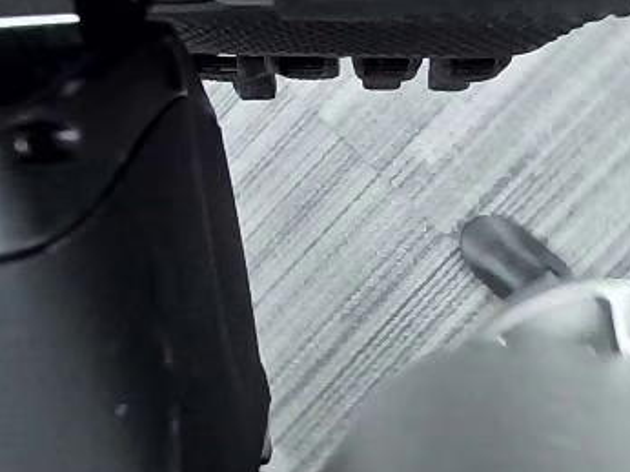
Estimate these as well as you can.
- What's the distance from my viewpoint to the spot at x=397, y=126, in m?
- around 0.615 metres
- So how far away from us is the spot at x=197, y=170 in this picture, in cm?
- around 6.2 centimetres
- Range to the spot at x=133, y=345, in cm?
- around 4.8 centimetres
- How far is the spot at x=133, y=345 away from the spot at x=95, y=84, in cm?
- around 2.3 centimetres
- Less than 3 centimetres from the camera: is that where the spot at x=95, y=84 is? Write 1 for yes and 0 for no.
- 0
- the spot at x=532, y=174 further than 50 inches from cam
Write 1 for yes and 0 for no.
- 0
